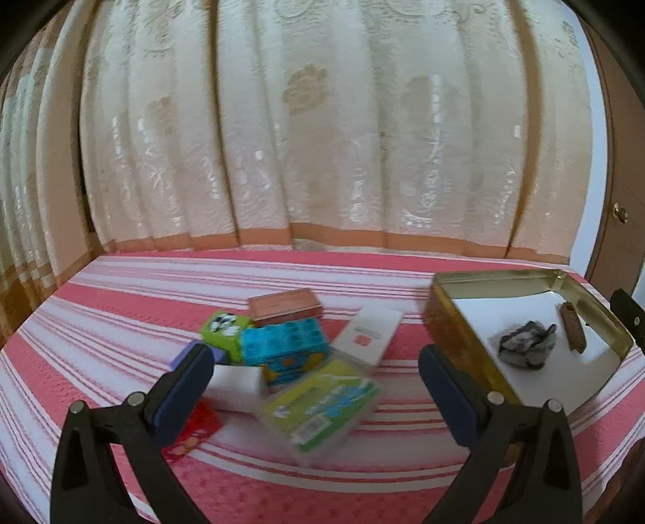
[request] Please tell me the depth of the shiny gold metal tin at (451, 330) as seen from the camera. Give it in centimetres. Answer in a sentence.
[reply] The shiny gold metal tin at (451, 330) has a depth from the camera of 19.0 cm.
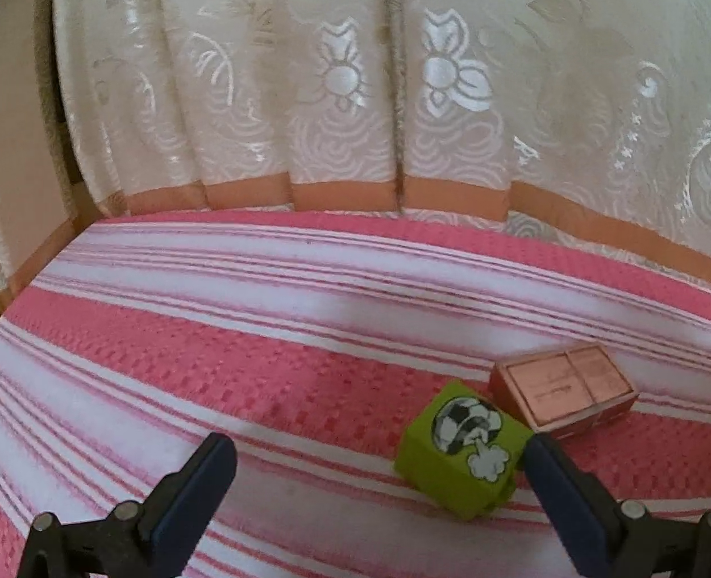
[request] Please tell me the depth of the green cube at (460, 457) as seen from the camera. Give it in centimetres. Answer in a sentence.
[reply] The green cube at (460, 457) has a depth from the camera of 9.8 cm.
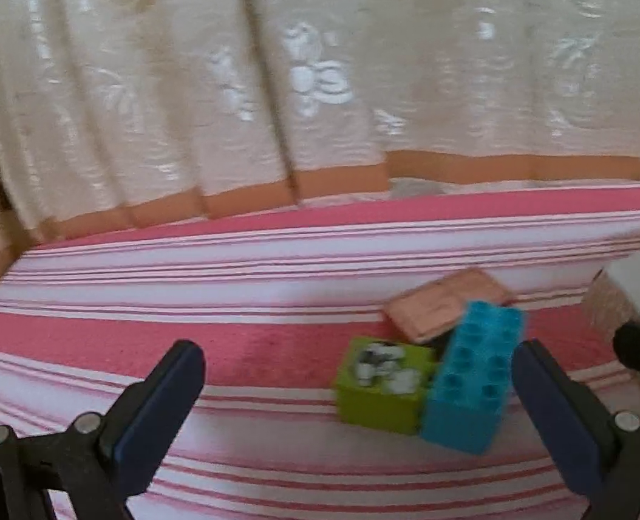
[request] Please tell me the depth of the turquoise studded brick at (474, 381) as seen from the camera. Give it in centimetres. Answer in a sentence.
[reply] The turquoise studded brick at (474, 381) has a depth from the camera of 13.7 cm.
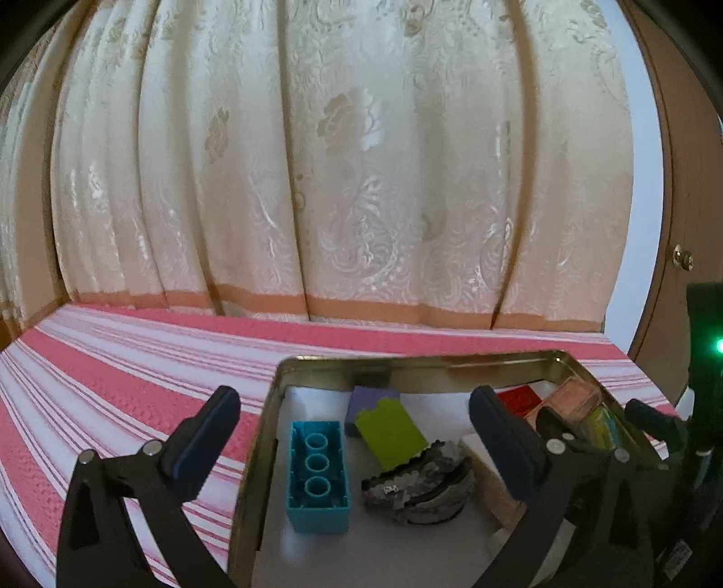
[request] Please tell me the depth of the blue brick at (319, 474) as seen from the camera. Give it in centimetres. Answer in a sentence.
[reply] The blue brick at (319, 474) has a depth from the camera of 12.8 cm.
